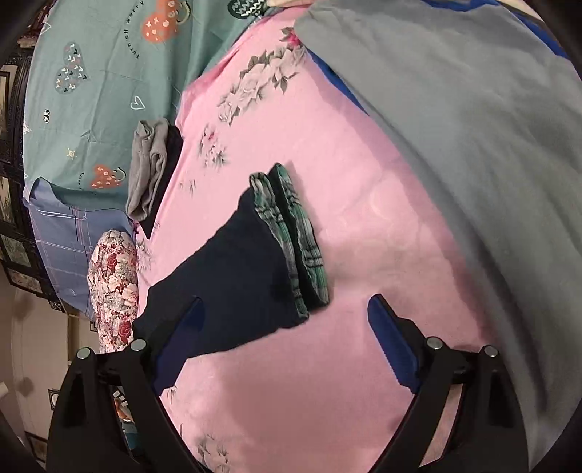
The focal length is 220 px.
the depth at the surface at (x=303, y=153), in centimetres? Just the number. 19.8
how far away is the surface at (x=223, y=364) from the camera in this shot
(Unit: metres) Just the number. 0.211
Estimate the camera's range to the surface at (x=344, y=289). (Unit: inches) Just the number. 5.5
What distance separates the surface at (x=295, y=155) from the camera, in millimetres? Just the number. 207
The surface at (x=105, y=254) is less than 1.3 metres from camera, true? yes
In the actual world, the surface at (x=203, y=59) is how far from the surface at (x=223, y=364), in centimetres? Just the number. 66.0
